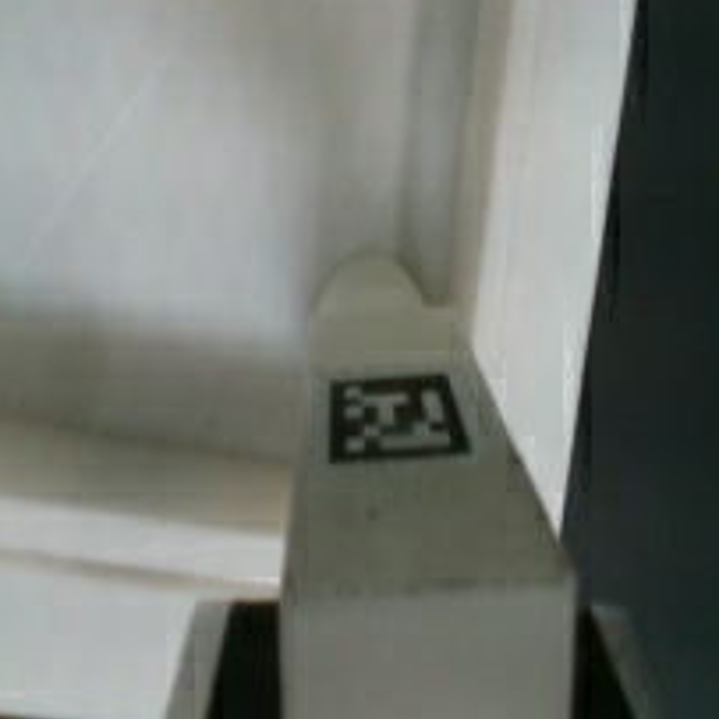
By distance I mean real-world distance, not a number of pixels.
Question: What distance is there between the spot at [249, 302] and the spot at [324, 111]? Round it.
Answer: 0.03 meters.

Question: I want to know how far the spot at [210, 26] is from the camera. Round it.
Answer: 0.13 meters.

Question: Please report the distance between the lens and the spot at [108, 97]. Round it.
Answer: 0.13 meters.

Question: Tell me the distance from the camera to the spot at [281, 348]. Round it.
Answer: 0.15 meters.

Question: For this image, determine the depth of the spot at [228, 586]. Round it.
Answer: 0.13 meters.

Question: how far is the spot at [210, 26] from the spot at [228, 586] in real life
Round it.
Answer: 0.07 meters.

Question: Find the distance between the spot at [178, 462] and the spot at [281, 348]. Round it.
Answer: 0.03 meters.

